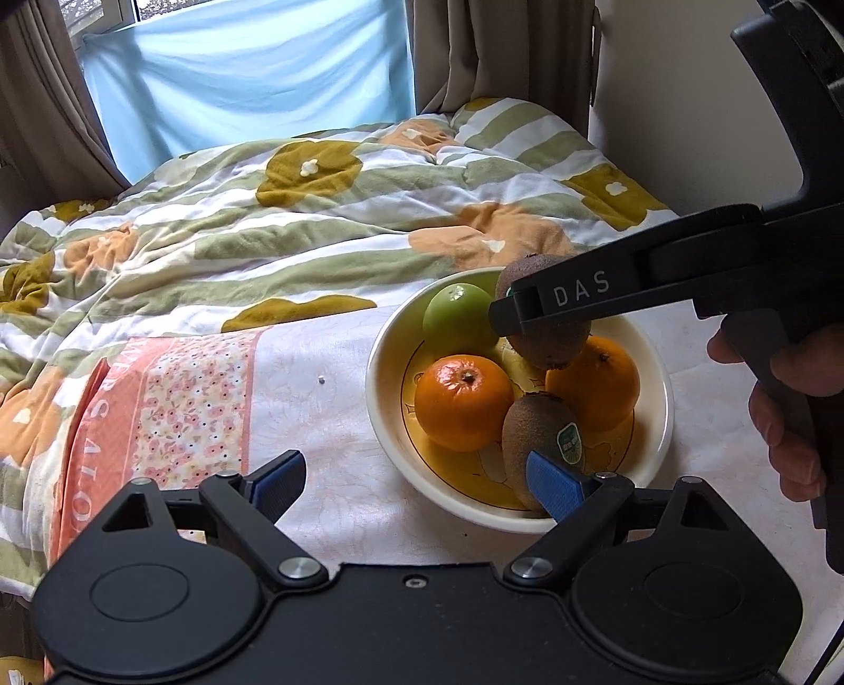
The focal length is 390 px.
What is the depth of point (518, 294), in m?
0.123
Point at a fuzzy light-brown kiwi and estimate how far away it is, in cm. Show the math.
Position in the image: (534, 419)
Edges: (515, 494), (548, 393)
Size in pixels = √((548 - 515)² + (494 - 393)²) = 106 px
Physical size ≈ 5.7 cm
Distance = focal length × physical size / size in pixels = 390 × 5.7 / 106 = 21.0 cm
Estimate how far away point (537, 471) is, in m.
0.131
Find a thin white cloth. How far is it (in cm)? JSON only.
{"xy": [358, 512], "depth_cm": 22.3}
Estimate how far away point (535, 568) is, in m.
0.061
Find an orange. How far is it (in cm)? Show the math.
Position in the image: (464, 393)
Edges: (446, 447), (477, 356)
Size in pixels = √((477 - 446)² + (447 - 356)²) = 96 px
Physical size ≈ 5.5 cm
Distance = focal length × physical size / size in pixels = 390 × 5.5 / 96 = 22.3 cm
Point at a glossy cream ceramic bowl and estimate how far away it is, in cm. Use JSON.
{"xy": [467, 483], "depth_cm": 22.3}
